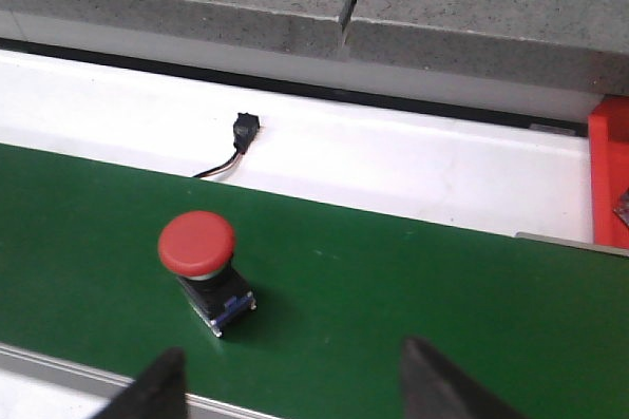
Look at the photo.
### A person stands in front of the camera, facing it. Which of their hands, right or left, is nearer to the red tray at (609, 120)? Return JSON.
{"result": "left"}

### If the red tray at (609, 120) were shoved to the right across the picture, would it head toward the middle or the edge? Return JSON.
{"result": "the edge"}

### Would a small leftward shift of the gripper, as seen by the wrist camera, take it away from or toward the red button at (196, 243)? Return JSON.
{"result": "toward"}

